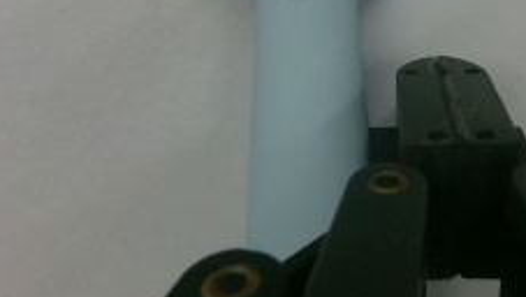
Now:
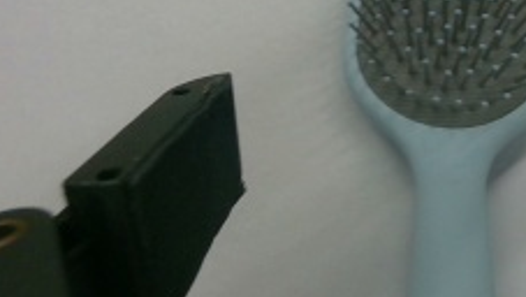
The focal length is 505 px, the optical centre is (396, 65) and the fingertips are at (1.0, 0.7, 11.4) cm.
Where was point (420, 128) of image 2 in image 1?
out of view
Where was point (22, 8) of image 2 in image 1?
out of view
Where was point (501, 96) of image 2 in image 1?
out of view
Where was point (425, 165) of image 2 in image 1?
out of view
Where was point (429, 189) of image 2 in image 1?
[269, 7]
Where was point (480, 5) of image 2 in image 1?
out of view
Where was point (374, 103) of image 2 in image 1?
out of view
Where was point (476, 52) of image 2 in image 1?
out of view
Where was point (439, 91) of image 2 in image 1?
out of view
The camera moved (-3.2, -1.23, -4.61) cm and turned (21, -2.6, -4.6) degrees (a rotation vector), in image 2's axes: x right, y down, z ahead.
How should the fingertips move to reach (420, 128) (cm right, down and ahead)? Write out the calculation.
Same point in image 1: out of view, so can't triangulate
Depth by eye: about 15.5 cm
Right of the camera = (x - centre x) * depth / focal length = (420 - 396) * 15.5 / 505 = 0.7 cm
Down from the camera = (y - centre y) * depth / focal length = (128 - 65) * 15.5 / 505 = 1.9 cm
Offset = (right, down, depth) - fingertips = (0.7, 1.9, 15.5) - (1.0, 0.7, 11.4) = (-0.3, 1.2, 4.1) cm
Would closing now pinch that exact spot? no
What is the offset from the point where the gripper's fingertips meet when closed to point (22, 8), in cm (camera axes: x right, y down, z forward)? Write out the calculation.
Same point in image 1: out of view, so can't triangulate
Depth by eye: about 20.2 cm
Right of the camera: about -15.2 cm
Down from the camera: about -2.3 cm
Offset = (right, down, depth) - fingertips = (-15.2, -2.3, 20.2) - (1.0, 0.7, 11.4) = (-16.2, -3.0, 8.8) cm
Would closing now pinch that exact spot? no
